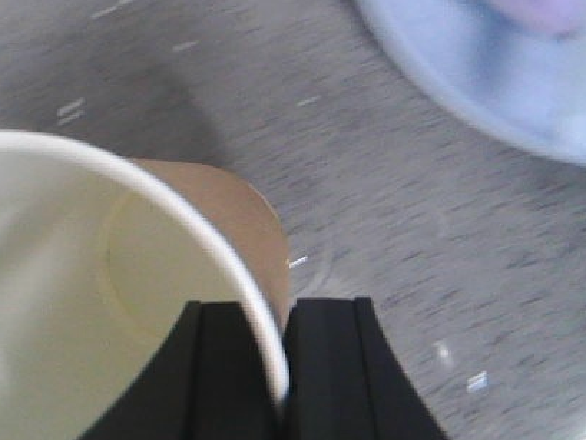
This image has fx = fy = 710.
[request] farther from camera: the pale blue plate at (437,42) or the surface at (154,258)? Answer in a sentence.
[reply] The pale blue plate at (437,42) is farther.
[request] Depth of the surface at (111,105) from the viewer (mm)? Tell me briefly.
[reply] 307mm.
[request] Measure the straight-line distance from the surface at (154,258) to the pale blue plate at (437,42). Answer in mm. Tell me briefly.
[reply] Estimated: 138mm.
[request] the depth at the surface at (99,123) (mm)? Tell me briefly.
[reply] Close to 307mm.
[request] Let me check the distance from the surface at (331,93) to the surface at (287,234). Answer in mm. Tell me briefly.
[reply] Best guess: 60mm.
